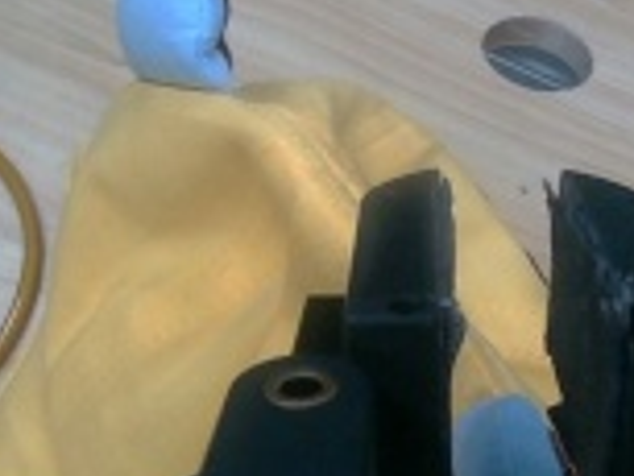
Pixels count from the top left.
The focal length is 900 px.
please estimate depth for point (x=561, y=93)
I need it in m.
Around 0.377 metres
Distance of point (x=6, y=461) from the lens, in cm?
Around 25.3 centimetres
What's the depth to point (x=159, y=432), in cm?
Around 20.2 centimetres
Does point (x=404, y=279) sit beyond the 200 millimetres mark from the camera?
Nope
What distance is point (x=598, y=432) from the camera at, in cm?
Around 8.1 centimetres
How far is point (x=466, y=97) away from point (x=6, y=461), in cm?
Around 22.1 centimetres
